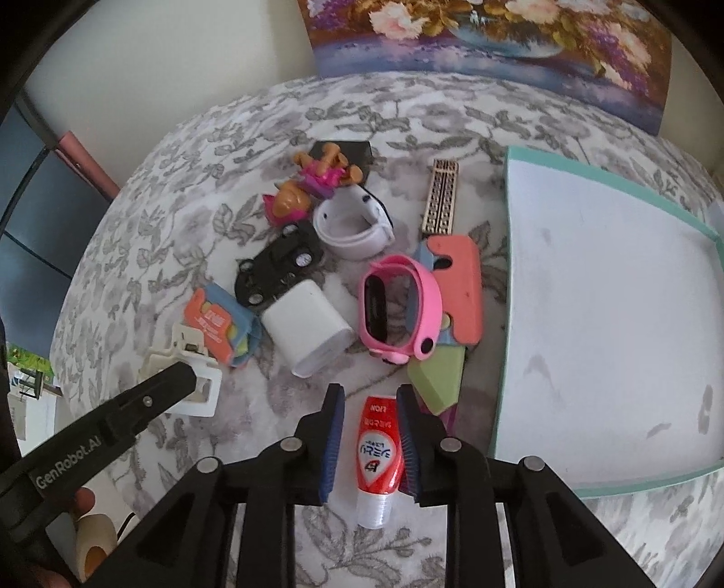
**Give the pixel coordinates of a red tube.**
378,448

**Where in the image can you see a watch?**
398,312

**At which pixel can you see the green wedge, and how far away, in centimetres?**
439,378, 13 cm

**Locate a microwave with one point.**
I don't see a microwave.

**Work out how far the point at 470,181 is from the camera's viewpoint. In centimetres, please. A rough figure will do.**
20 cm

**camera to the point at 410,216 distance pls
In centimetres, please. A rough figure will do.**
20 cm

